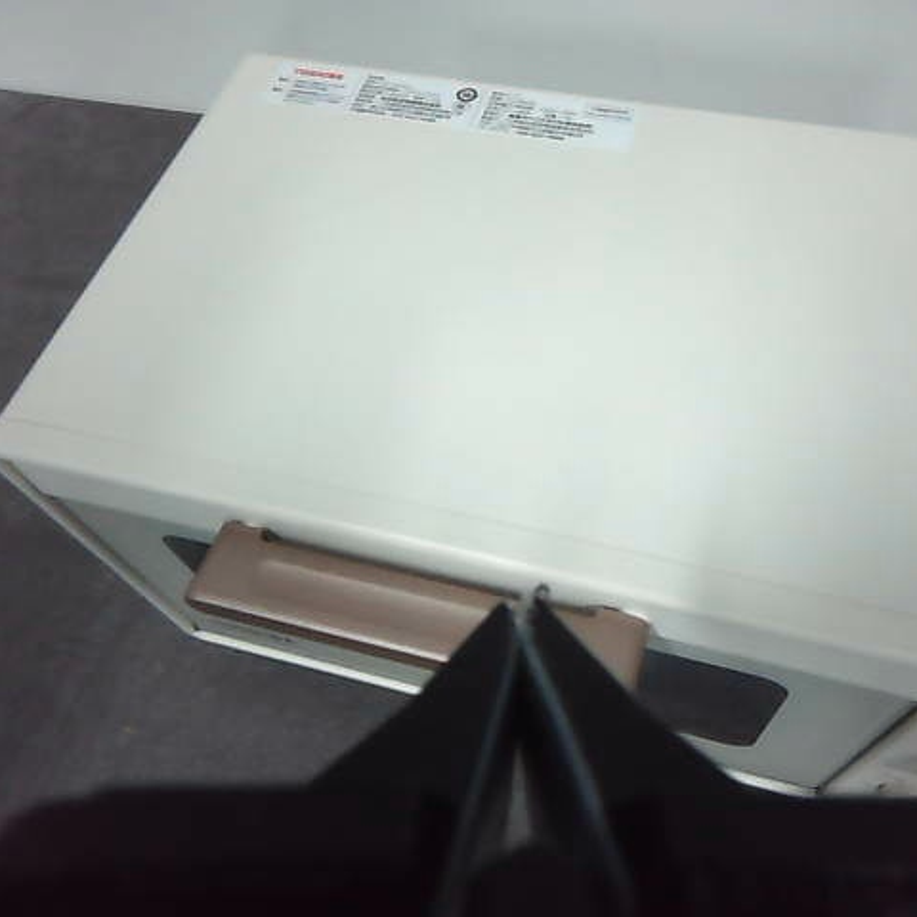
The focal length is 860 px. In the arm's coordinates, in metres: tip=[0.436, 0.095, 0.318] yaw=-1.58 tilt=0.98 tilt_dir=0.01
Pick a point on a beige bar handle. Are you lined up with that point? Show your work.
Beige bar handle: pixel (400, 612)
Where the gripper would land, going straight down: (532, 780)
Error right in the image ≈ -0.037 m
Error up in the image ≈ 0.048 m
Image right, in the arm's axes = (cos(yaw), sin(yaw)) = (cos(-1.58), sin(-1.58)) = (-0.009, -1.000)
Image up, in the arm's axes = (-sin(yaw), cos(yaw)) = (1.000, -0.009)
Move = error right · image right + error up · image up = -0.037 · (-0.009, -1.000) + 0.048 · (1.000, -0.009) = (0.048, 0.037) m
Target = tip + move = (0.436, 0.095) + (0.048, 0.037) = (0.484, 0.132) m
Distance to move = √(0.048² + 0.037²) = 0.061 m
Lined up (within 0.02 m)? 0.061 ≥ 0.02, so no
